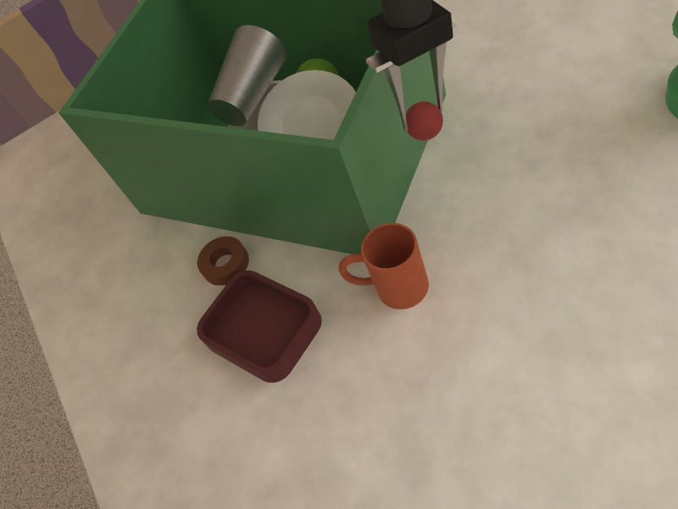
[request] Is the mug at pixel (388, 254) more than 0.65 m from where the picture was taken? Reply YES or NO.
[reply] YES
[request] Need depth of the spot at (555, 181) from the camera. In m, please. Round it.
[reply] 0.91 m from the camera.
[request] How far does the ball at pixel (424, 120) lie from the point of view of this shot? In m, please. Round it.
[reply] I'd say 0.75 m.
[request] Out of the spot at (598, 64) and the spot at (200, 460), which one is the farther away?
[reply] The spot at (598, 64) is farther.
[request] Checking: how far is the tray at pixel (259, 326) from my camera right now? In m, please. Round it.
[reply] 0.90 m.
